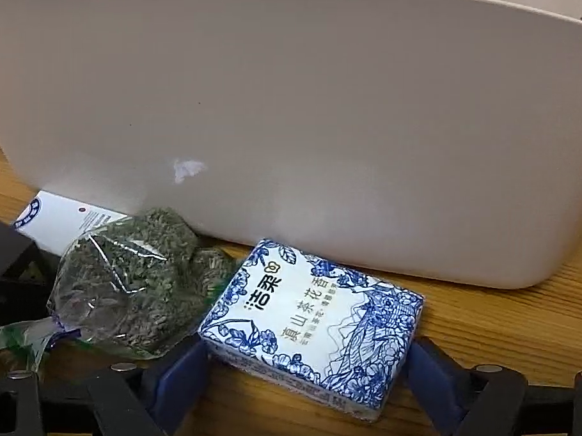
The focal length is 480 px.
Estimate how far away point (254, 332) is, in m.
0.145
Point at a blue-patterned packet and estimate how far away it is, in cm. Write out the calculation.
Position in the image: (318, 328)
Opposite edges: (225, 290), (403, 361)
Size in pixels = sqrt((403 - 225)**2 + (361 - 290)**2) = 192 px
Physical size ~ 6.2 cm
Distance = focal length * physical size / size in pixels = 480 * 6.2 / 192 = 15.5 cm
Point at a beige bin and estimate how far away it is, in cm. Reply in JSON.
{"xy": [361, 82], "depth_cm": 11.5}
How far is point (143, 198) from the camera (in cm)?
17.3
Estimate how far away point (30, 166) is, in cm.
18.6
